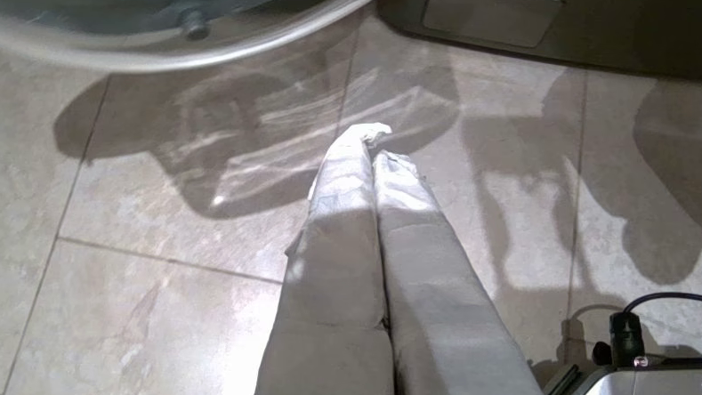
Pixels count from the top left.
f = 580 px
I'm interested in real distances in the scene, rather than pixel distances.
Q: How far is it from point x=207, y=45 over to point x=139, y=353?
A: 0.495 m
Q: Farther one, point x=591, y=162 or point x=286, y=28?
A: Point x=591, y=162
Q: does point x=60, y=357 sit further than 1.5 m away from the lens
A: No
